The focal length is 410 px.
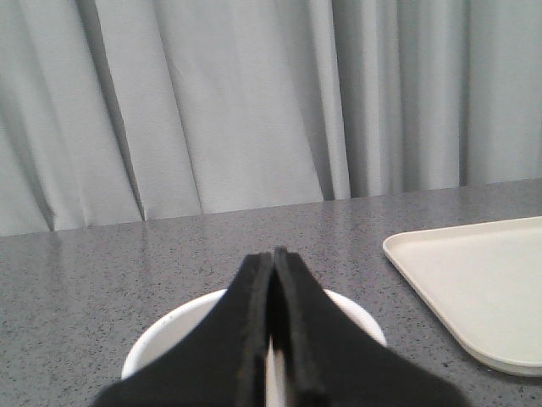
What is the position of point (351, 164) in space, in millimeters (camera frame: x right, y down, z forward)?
(129, -32, 673)

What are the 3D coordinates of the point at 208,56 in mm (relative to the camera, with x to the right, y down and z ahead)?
(-92, -188, 610)

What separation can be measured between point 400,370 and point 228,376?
2.7 centimetres

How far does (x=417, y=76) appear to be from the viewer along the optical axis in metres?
0.64

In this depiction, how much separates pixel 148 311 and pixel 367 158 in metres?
0.42

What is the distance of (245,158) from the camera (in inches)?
24.97

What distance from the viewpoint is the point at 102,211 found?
63.8cm

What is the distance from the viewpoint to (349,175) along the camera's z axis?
26.39 inches

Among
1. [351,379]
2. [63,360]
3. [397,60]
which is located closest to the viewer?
[351,379]

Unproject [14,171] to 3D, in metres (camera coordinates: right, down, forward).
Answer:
(-0.380, -0.019, 0.620)

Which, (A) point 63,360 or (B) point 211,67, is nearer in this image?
(A) point 63,360

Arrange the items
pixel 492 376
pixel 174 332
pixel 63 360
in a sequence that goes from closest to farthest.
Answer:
pixel 174 332
pixel 492 376
pixel 63 360

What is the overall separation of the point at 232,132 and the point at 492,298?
0.42 metres

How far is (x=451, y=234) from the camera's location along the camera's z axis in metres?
0.44

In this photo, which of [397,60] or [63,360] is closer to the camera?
[63,360]

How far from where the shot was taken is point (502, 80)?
0.64 m

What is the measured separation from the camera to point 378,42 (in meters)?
0.61

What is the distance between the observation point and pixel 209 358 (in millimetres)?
68

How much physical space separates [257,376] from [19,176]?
671 millimetres

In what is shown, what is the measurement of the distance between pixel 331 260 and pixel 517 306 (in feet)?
0.56

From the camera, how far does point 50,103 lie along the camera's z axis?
60.7 cm

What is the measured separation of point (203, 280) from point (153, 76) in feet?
1.03
